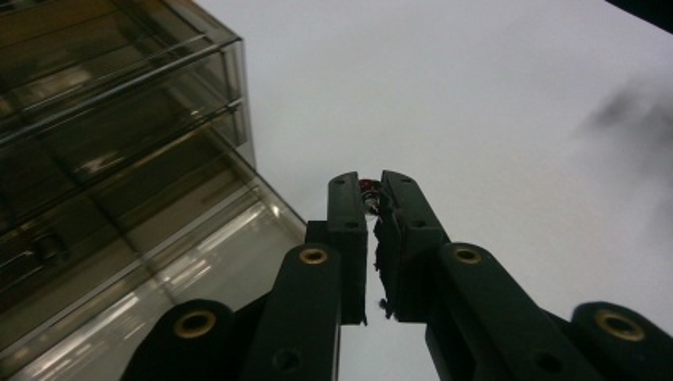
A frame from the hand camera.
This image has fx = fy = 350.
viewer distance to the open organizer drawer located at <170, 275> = 18.9 centimeters
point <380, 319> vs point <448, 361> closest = point <448, 361>
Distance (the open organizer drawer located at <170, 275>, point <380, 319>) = 11.9 centimeters
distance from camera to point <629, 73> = 35.0 centimeters
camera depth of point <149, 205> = 20.7 centimeters
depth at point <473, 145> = 27.2 centimeters
